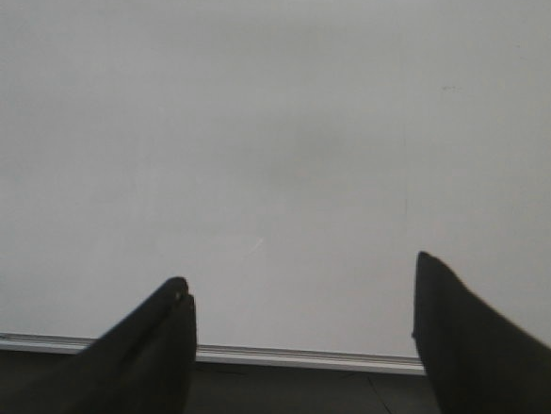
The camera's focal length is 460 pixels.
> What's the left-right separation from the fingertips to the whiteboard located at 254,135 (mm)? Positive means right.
-35
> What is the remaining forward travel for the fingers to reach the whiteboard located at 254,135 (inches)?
9.5
